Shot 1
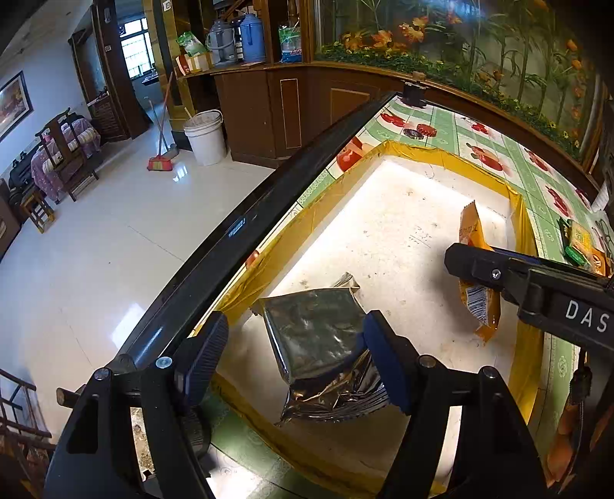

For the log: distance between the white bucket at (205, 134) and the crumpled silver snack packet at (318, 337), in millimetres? 1791
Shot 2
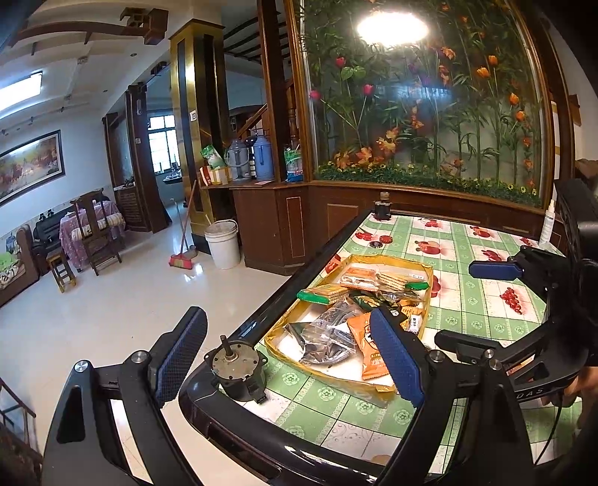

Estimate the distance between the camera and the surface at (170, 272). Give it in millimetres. 2127
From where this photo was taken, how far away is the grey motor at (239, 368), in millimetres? 229
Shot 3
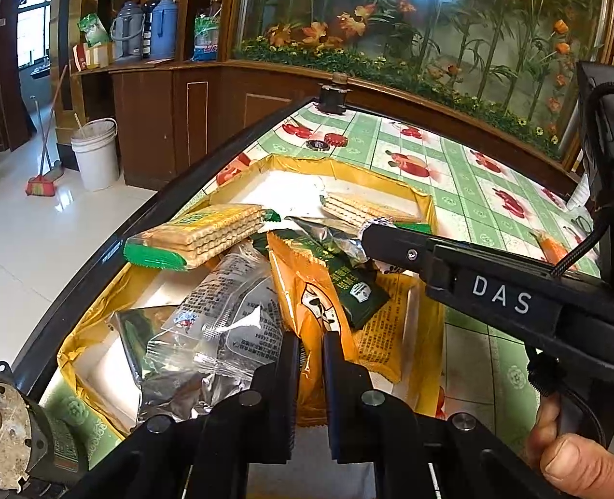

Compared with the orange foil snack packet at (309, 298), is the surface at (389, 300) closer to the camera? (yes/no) No.
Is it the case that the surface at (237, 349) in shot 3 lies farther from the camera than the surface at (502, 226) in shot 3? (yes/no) No.
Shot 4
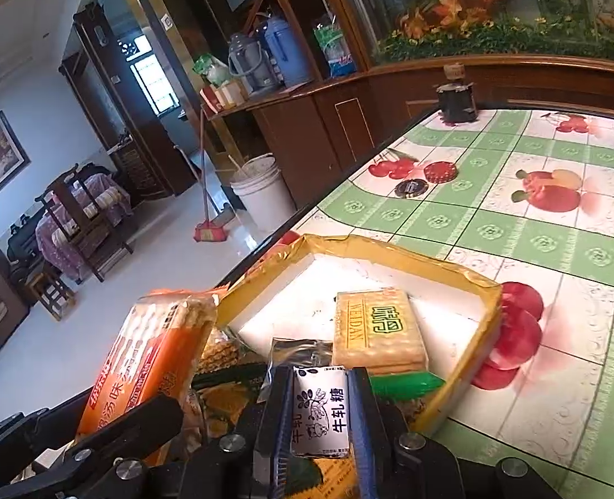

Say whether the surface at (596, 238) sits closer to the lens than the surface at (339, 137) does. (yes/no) Yes.
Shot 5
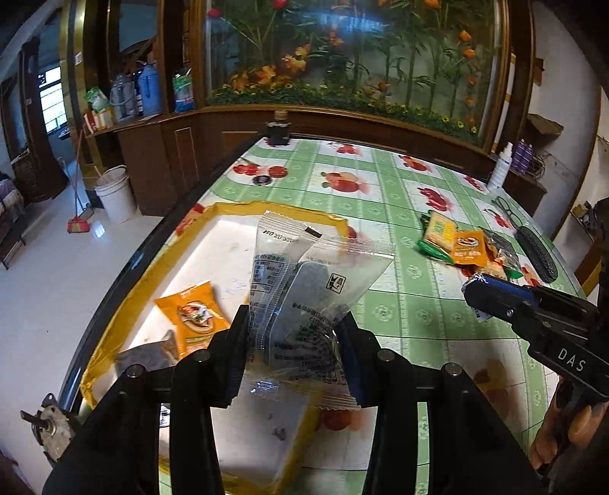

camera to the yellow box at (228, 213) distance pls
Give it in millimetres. 322
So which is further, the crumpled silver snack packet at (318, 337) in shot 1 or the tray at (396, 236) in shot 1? tray
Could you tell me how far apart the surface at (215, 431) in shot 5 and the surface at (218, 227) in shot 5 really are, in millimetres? 259
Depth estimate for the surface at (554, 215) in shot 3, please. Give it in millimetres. 470
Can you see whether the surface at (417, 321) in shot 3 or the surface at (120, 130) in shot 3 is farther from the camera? surface at (120, 130) in shot 3
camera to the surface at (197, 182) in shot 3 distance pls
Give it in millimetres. 295
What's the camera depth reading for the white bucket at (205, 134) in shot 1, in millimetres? 1507
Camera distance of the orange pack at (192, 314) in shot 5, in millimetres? 199
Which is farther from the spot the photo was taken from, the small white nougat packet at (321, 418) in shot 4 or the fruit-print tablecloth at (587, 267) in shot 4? fruit-print tablecloth
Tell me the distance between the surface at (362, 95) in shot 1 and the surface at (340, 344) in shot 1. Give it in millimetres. 1346
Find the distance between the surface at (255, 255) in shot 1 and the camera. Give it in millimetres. 182
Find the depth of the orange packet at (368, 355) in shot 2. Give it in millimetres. 245
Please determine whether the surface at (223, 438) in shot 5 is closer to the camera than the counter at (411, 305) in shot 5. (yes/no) Yes.
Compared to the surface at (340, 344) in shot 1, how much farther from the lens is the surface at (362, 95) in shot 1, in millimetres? 940
